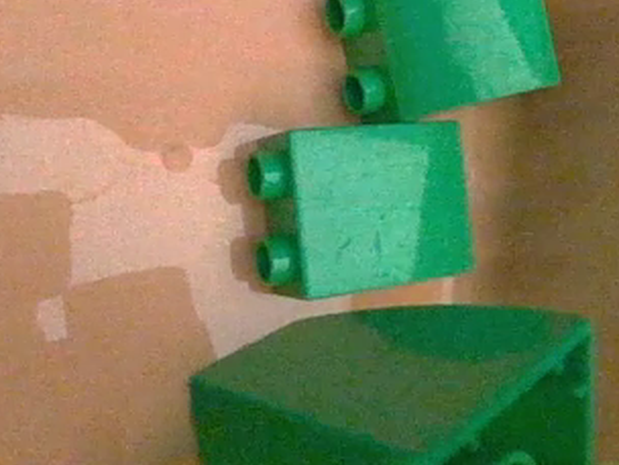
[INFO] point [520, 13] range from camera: 15 cm
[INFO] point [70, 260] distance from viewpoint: 15 cm
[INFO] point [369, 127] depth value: 15 cm
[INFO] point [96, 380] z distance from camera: 15 cm
